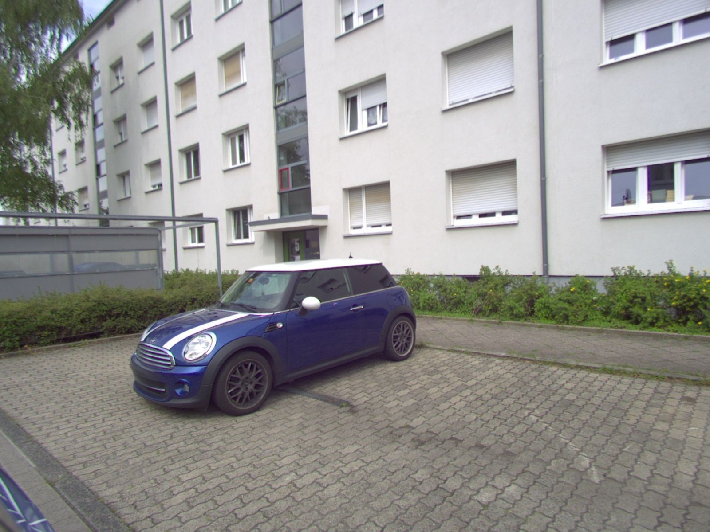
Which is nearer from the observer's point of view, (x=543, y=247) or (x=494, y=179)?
(x=543, y=247)

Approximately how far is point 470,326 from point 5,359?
7.64 m

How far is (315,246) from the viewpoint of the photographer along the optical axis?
46.9ft

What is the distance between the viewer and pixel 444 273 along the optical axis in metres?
10.7

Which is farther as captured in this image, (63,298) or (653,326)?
(63,298)

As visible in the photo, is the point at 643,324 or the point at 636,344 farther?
the point at 643,324

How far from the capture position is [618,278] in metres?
7.62

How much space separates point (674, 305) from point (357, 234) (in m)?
7.61

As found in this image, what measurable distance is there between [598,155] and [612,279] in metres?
2.33

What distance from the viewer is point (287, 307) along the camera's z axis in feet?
15.5

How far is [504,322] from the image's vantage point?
7.92m

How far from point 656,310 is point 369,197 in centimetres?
753

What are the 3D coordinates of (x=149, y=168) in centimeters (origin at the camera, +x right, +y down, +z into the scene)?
(-998, -459, 2142)

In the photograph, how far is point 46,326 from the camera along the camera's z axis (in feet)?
24.9

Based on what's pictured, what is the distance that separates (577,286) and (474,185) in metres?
3.63

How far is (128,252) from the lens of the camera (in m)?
11.7

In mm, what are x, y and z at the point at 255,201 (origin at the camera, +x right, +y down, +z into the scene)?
(-3497, -2193, 15570)

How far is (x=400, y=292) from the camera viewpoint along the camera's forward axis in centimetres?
602

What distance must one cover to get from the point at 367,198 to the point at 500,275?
181 inches

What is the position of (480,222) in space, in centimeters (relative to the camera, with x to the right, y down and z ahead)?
(293, -98, 1036)

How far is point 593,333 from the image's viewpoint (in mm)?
6764

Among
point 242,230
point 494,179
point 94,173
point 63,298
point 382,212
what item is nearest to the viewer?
point 63,298

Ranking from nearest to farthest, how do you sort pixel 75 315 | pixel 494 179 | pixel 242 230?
pixel 75 315 < pixel 494 179 < pixel 242 230
